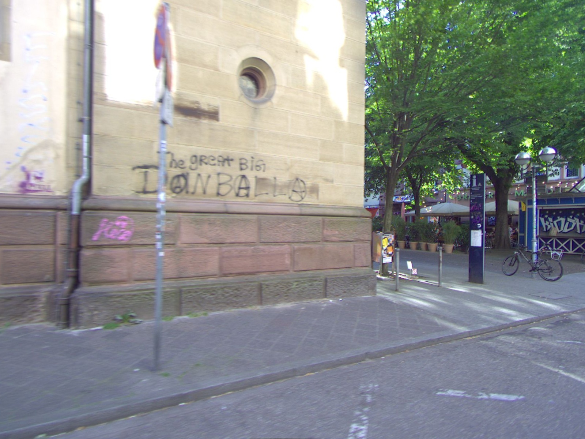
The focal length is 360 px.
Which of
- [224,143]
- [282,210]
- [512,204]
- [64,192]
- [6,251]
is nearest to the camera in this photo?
[6,251]

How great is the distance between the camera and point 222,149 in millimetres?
5927

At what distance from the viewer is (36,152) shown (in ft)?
16.4

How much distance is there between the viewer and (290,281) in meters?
6.36

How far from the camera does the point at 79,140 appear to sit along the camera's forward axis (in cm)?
522

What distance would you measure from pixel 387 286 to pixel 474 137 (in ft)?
13.7

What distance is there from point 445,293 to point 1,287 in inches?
306

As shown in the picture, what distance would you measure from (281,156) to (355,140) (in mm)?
1831

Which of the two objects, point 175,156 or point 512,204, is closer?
point 175,156

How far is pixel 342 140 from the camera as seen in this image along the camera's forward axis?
728 cm

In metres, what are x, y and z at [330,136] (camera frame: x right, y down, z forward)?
(0.74, -1.57, 7.11)

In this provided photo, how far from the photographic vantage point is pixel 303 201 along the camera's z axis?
22.5ft

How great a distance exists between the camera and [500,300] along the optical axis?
7.25m

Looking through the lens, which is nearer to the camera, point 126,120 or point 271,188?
point 126,120

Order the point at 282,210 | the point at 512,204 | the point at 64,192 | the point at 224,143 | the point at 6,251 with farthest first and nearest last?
the point at 512,204
the point at 282,210
the point at 224,143
the point at 64,192
the point at 6,251

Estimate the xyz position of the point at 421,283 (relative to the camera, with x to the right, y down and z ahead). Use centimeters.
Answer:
(316, 151, 889)

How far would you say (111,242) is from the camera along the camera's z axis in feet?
16.2

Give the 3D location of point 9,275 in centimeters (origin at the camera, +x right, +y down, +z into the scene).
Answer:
(-381, 72, 474)

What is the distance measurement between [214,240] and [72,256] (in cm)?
198

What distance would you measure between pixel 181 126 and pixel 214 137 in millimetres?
560

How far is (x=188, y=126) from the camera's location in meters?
5.63

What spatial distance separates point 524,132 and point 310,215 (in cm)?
638

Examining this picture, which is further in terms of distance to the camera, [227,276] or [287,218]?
[287,218]
